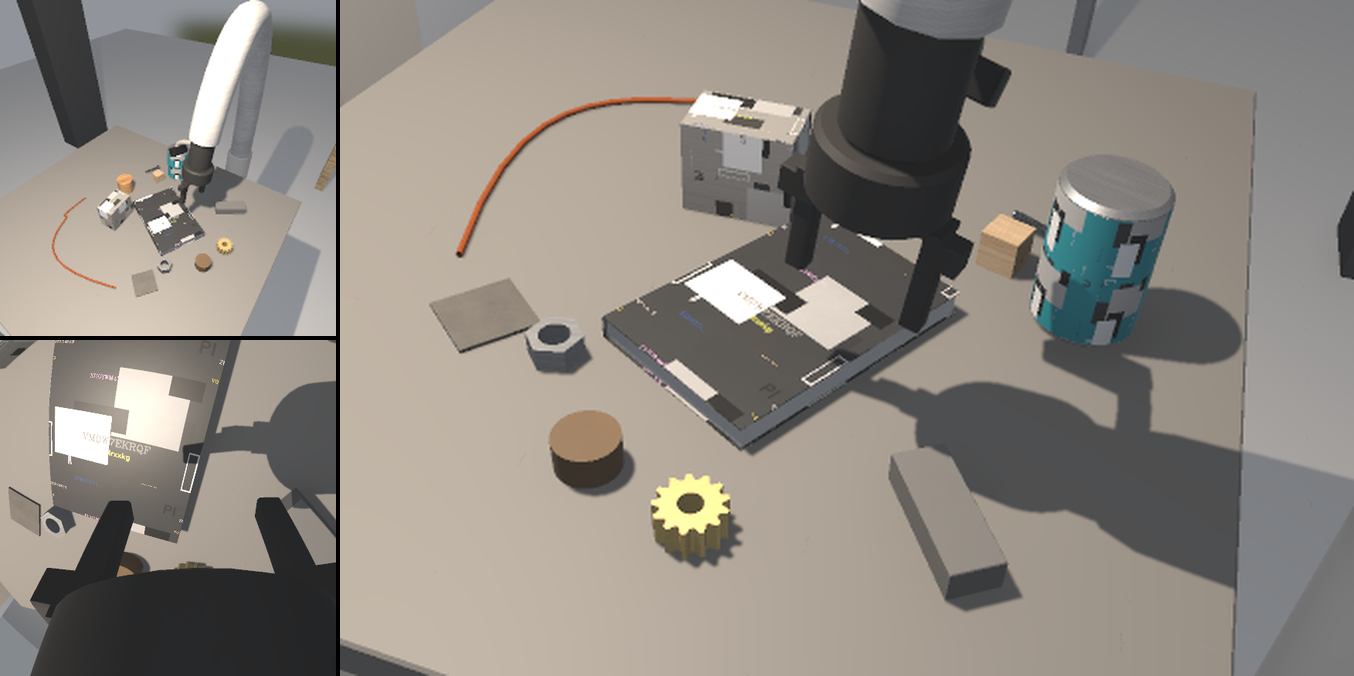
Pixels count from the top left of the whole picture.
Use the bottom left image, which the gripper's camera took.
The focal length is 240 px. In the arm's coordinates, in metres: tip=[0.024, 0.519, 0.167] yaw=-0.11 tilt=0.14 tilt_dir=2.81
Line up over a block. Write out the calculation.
Block: at (314, 529)
Where the gripper would land: (206, 456)
Error right in the image ≈ 0.097 m
Error up in the image ≈ -0.054 m
Image right, in the arm's axes = (cos(yaw), sin(yaw)) = (cos(-0.11), sin(-0.11)) = (0.994, -0.110)
Image up, in the arm's axes = (-sin(yaw), cos(yaw)) = (0.110, 0.994)
Move = error right · image right + error up · image up = 0.097 · (0.994, -0.110) + (-0.054) · (0.110, 0.994) = (0.090, -0.064) m
Target = tip + move = (0.024, 0.519) + (0.090, -0.064) = (0.114, 0.455) m
Distance to move = √(0.090² + (-0.064)²) = 0.110 m
Lined up to begin with (within 0.02 m)? 0.110 ≥ 0.02, so no
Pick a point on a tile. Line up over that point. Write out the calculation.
Tile: at (24, 511)
Where the gripper would land: (206, 456)
Error right in the image ≈ -0.227 m
Error up in the image ≈ -0.069 m
Image right, in the arm's axes = (cos(yaw), sin(yaw)) = (cos(-0.11), sin(-0.11)) = (0.994, -0.110)
Image up, in the arm's axes = (-sin(yaw), cos(yaw)) = (0.110, 0.994)
Move = error right · image right + error up · image up = -0.227 · (0.994, -0.110) + (-0.069) · (0.110, 0.994) = (-0.233, -0.044) m
Target = tip + move = (0.024, 0.519) + (-0.233, -0.044) = (-0.209, 0.475) m
Distance to move = √((-0.233)² + (-0.044)²) = 0.237 m
Lined up to begin with (within 0.02 m)? 0.237 ≥ 0.02, so no
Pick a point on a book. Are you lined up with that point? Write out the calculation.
Book: at (134, 408)
Where the gripper would land: (206, 456)
Error right in the image ≈ -0.051 m
Error up in the image ≈ 0.044 m
Image right, in the arm's axes = (cos(yaw), sin(yaw)) = (cos(-0.11), sin(-0.11)) = (0.994, -0.110)
Image up, in the arm's axes = (-sin(yaw), cos(yaw)) = (0.110, 0.994)
Move = error right · image right + error up · image up = -0.051 · (0.994, -0.110) + 0.044 · (0.110, 0.994) = (-0.046, 0.049) m
Target = tip + move = (0.024, 0.519) + (-0.046, 0.049) = (-0.022, 0.568) m
Distance to move = √((-0.046)² + 0.049²) = 0.067 m
Lined up (within 0.02 m)? 0.067 ≥ 0.02, so no
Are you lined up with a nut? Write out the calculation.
Nut: at (61, 519)
Where the gripper would land: (206, 456)
Error right in the image ≈ -0.153 m
Error up in the image ≈ -0.065 m
Image right, in the arm's axes = (cos(yaw), sin(yaw)) = (cos(-0.11), sin(-0.11)) = (0.994, -0.110)
Image up, in the arm's axes = (-sin(yaw), cos(yaw)) = (0.110, 0.994)
Move = error right · image right + error up · image up = -0.153 · (0.994, -0.110) + (-0.065) · (0.110, 0.994) = (-0.159, -0.048) m
Target = tip + move = (0.024, 0.519) + (-0.159, -0.048) = (-0.135, 0.471) m
Distance to move = √((-0.159)² + (-0.048)²) = 0.166 m
Lined up (within 0.02 m)? 0.166 ≥ 0.02, so no
